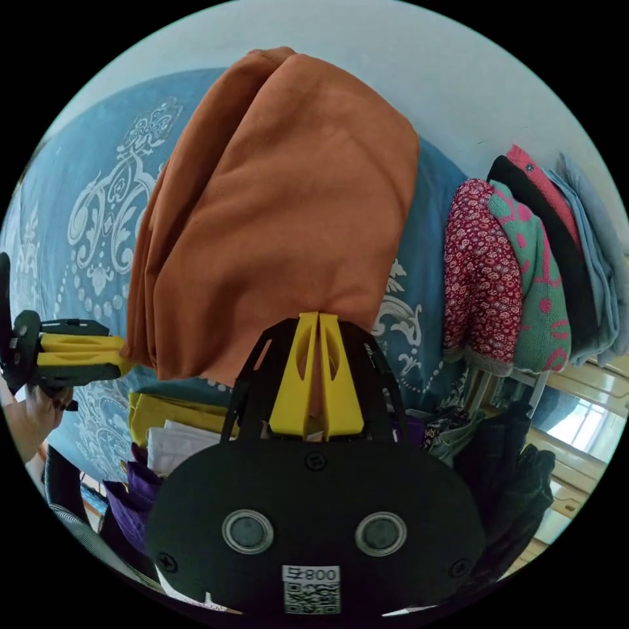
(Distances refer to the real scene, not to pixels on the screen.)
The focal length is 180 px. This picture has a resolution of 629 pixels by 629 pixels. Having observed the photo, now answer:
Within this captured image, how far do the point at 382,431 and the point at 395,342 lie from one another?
14.9 cm

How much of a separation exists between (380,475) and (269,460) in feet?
0.106

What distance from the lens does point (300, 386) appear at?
73mm

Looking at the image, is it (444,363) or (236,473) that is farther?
(444,363)

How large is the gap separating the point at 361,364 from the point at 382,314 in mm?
113

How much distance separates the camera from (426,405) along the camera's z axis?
9.34 inches

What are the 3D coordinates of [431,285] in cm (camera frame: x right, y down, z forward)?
(13.7, -4.1, 19.6)

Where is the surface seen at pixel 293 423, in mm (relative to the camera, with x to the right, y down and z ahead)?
(-9, 38, 60)

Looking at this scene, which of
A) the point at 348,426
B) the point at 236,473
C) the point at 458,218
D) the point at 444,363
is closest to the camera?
the point at 236,473

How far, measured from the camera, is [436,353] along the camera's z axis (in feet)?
0.732

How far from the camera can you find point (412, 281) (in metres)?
0.186

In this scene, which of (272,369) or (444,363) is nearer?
(272,369)

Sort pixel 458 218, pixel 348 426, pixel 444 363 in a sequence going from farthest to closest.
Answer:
pixel 444 363
pixel 458 218
pixel 348 426

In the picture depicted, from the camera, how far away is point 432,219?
18.3 cm

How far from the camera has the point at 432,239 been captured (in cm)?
18.8

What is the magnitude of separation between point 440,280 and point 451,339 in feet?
0.265

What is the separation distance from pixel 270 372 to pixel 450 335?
237mm

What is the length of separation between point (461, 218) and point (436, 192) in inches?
1.96

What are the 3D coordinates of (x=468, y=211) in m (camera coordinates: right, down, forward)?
(0.181, -0.130, 0.154)

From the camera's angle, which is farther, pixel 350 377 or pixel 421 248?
pixel 421 248

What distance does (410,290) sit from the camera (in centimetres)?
18.8

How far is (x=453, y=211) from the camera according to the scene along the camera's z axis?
175mm

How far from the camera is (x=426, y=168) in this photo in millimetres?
167
